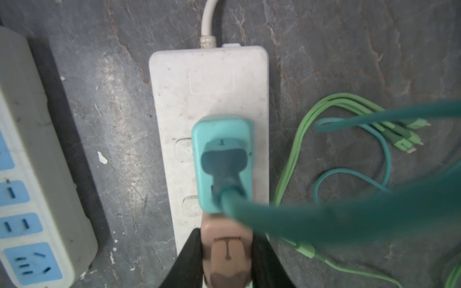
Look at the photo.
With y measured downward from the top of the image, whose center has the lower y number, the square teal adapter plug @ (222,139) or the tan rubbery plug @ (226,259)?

the square teal adapter plug

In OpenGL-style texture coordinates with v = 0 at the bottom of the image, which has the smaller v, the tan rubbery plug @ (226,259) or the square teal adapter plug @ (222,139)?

the tan rubbery plug

